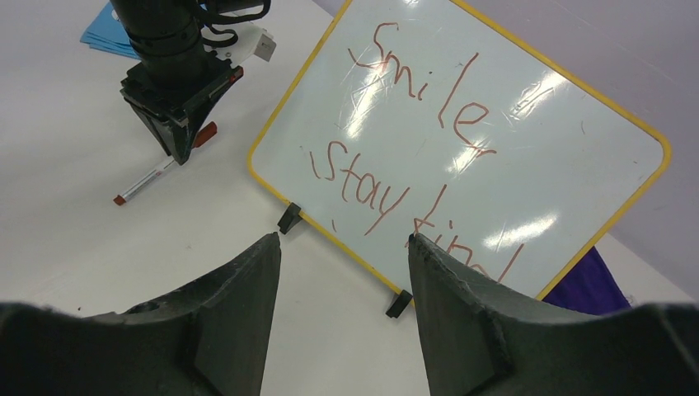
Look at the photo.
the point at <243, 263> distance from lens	4.2 inches
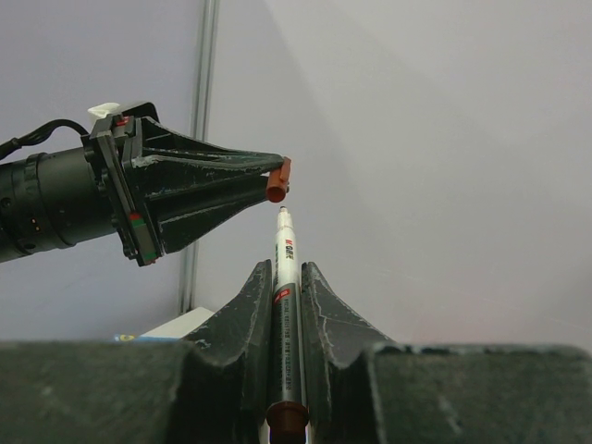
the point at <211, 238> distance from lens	39.1 inches
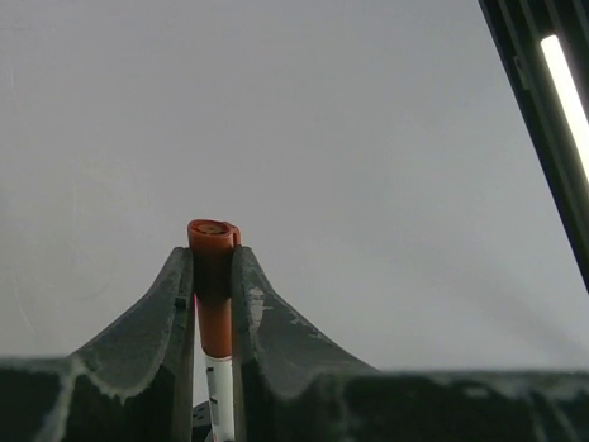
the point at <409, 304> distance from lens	33.4 inches
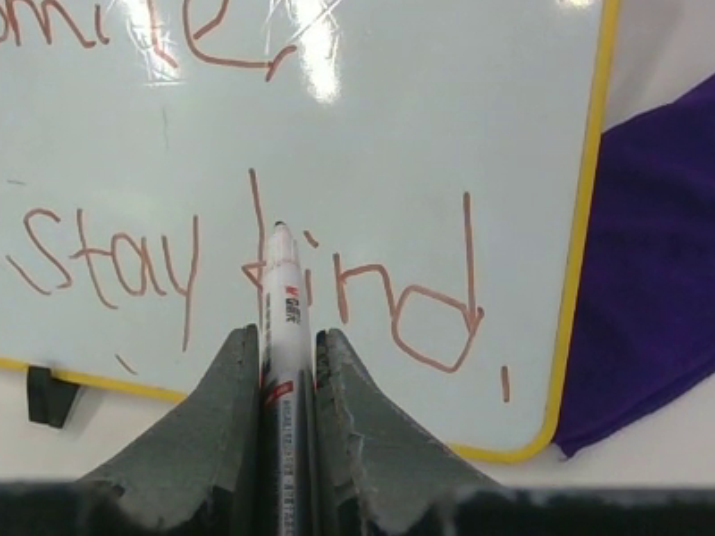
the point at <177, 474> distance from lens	3.1 inches
